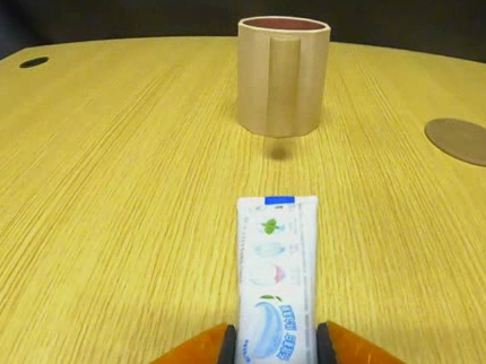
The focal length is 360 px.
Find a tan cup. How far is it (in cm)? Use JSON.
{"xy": [279, 40], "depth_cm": 22.6}
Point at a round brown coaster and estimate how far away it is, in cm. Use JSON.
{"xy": [456, 136], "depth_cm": 32.5}
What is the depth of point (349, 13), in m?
0.54
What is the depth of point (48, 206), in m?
0.21
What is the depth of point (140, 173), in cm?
24.5
